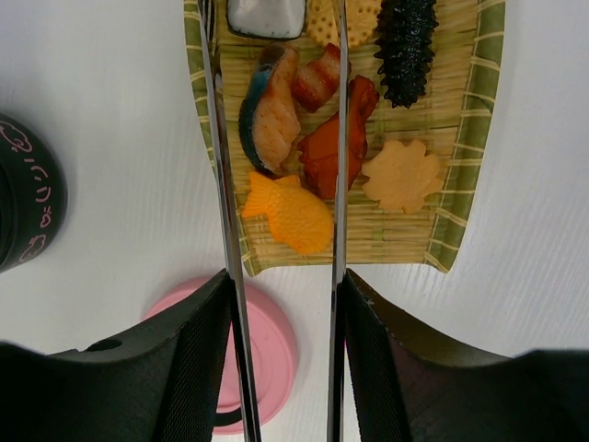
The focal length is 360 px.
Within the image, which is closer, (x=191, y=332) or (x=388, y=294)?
(x=191, y=332)

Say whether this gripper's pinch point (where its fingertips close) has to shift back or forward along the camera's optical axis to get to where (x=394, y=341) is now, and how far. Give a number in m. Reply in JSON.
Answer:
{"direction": "back", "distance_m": 0.072}

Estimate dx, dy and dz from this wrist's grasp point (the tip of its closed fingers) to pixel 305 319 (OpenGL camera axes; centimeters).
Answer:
(1.2, -5.1, -11.8)

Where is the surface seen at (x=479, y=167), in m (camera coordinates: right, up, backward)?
(0.101, 0.031, -0.196)

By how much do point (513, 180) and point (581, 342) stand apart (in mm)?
125

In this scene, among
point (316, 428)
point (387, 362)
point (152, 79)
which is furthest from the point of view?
point (316, 428)

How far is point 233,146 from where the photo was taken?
21.7 cm

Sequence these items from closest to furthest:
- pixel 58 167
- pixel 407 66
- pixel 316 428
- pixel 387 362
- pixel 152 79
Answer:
pixel 387 362
pixel 407 66
pixel 152 79
pixel 58 167
pixel 316 428

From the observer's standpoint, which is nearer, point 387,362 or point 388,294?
point 387,362

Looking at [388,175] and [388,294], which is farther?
[388,294]

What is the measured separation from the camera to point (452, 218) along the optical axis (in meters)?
0.207

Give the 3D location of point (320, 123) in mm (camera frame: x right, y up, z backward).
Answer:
(16, 62, -222)

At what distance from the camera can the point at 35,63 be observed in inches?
9.72

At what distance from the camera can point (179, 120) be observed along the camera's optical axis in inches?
9.61

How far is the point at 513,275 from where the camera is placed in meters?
0.241

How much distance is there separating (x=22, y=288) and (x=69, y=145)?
5.09 inches

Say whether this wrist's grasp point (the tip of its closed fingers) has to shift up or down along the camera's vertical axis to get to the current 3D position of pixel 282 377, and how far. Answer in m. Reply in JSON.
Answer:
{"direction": "down", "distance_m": 0.091}

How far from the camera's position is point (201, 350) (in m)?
0.089

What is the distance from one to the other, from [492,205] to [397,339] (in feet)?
0.625

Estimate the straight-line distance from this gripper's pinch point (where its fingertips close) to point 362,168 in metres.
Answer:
0.092

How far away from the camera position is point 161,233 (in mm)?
265

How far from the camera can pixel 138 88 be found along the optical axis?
24.2cm

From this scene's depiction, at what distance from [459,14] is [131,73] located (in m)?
0.204

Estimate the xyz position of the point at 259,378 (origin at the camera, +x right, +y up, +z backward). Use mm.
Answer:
(-26, -114, -264)

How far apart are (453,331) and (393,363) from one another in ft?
0.699

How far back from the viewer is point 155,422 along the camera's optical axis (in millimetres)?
64

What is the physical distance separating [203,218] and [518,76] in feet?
0.725
